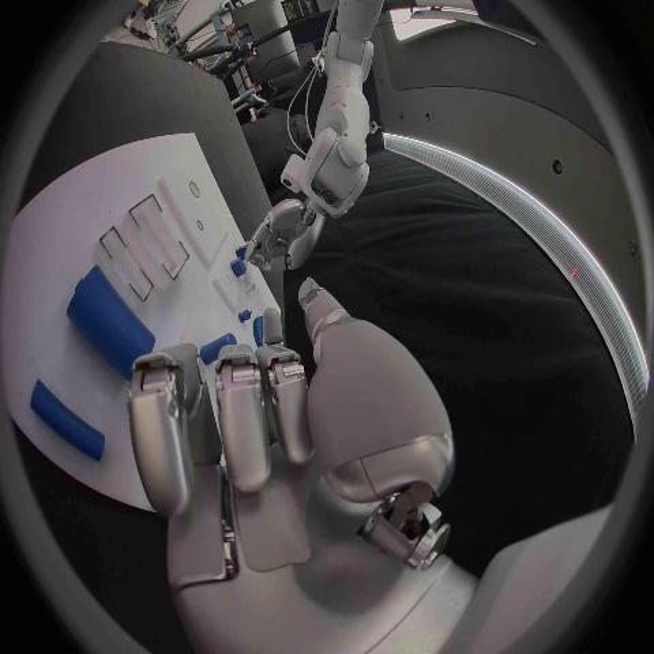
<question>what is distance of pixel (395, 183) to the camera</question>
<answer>approx. 1566 mm</answer>
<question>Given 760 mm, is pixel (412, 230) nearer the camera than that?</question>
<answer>no</answer>
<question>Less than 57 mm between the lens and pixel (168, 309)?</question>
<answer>no</answer>
